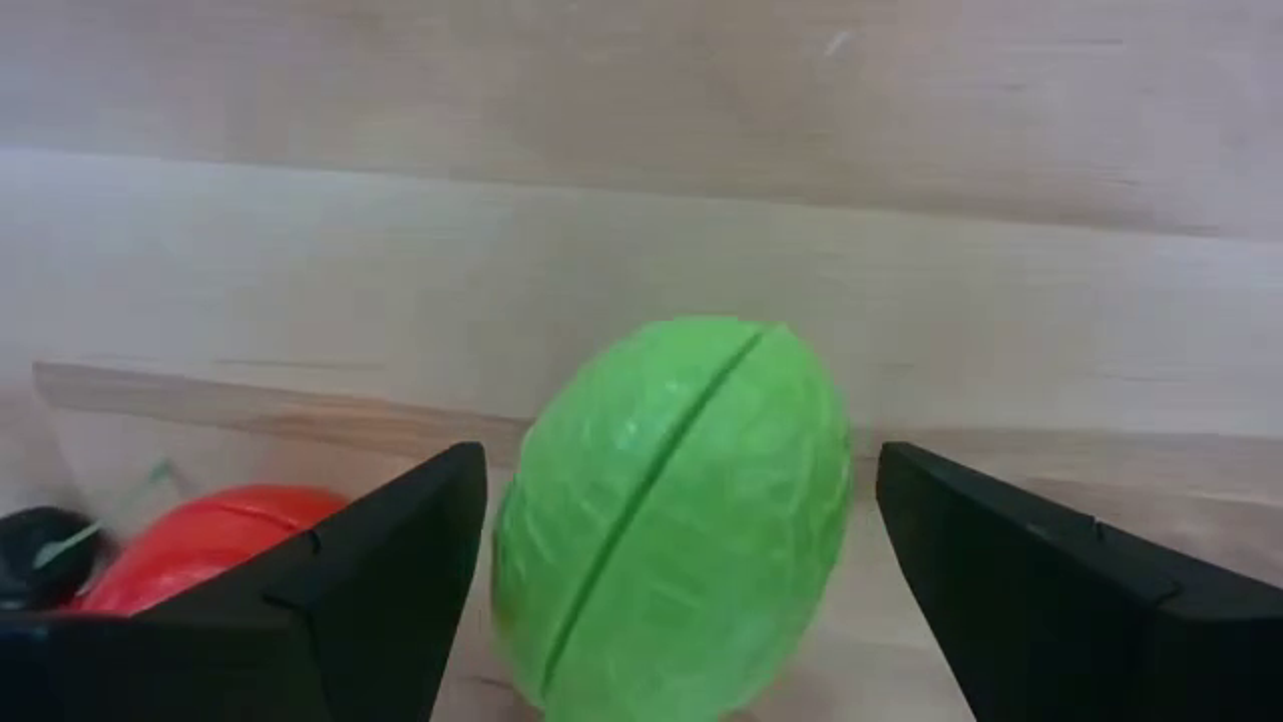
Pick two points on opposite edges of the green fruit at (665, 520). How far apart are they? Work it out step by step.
Actual size ≈ 4.5 cm
Edge pixels: (500, 520), (844, 520)
Size in the image = 844 - 500 = 344 px
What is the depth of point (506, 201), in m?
0.107
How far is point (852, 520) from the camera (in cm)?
12.3
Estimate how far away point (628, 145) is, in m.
0.100
